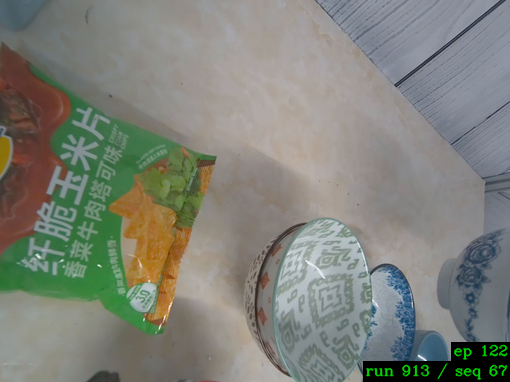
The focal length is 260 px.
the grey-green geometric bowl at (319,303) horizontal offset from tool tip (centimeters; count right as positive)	8.2
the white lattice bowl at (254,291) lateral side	right
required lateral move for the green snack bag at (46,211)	left
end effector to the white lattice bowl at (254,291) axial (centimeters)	8.3
